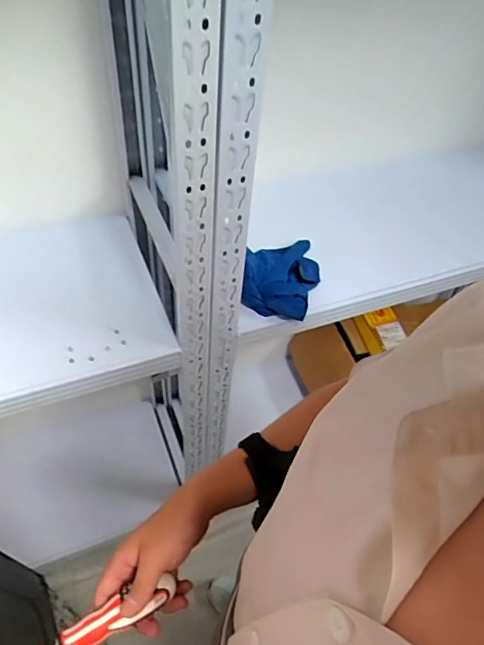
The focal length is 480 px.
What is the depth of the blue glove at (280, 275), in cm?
88.2
